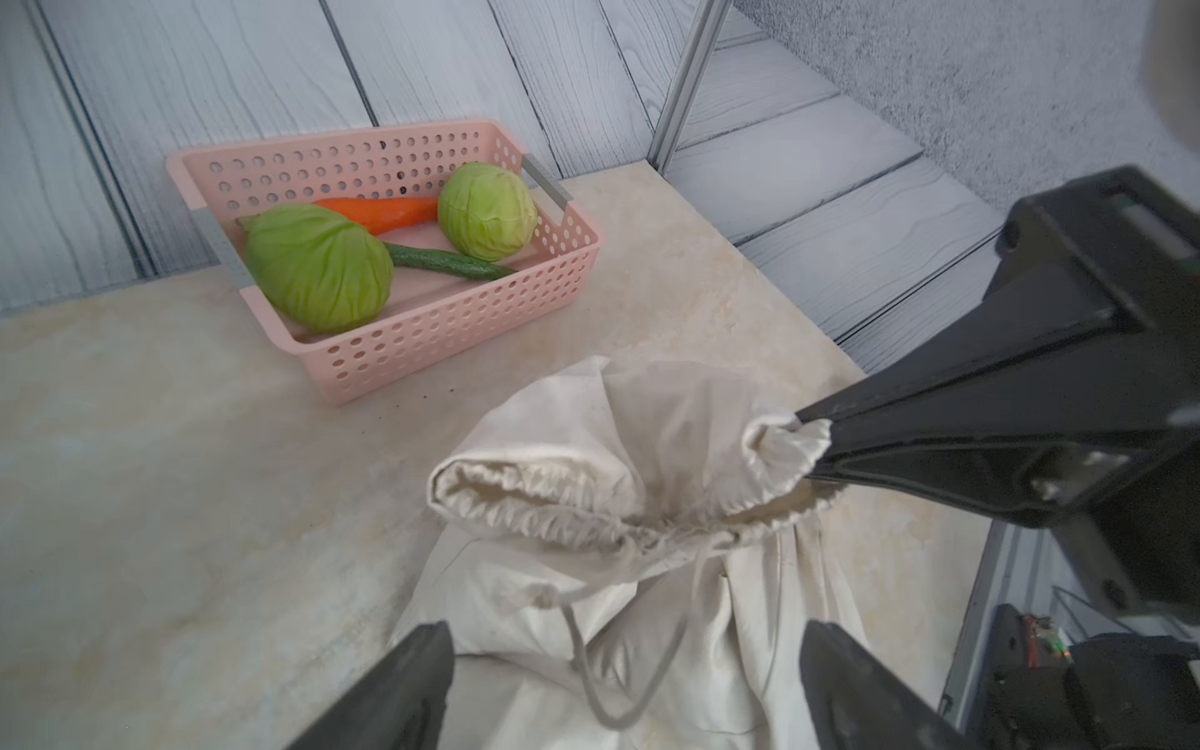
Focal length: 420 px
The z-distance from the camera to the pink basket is 335mm.
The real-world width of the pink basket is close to 294mm.
